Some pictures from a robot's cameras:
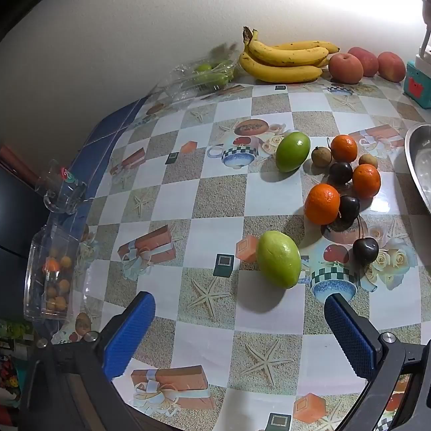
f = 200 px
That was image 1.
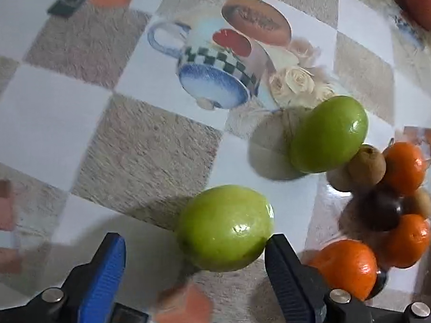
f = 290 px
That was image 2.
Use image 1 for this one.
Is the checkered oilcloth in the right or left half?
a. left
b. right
b
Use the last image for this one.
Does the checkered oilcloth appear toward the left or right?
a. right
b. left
b
